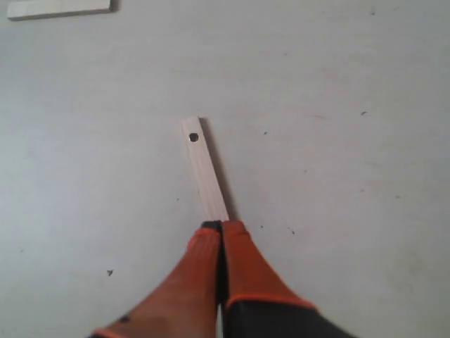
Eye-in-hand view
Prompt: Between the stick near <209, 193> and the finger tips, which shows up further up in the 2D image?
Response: The stick near <209, 193>.

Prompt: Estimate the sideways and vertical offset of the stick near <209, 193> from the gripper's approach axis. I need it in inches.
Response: 0.4 in left; 2.2 in down.

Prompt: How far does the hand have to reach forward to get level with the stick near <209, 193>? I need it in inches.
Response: About 5.9 in.

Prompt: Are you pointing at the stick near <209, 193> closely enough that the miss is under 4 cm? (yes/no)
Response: No.

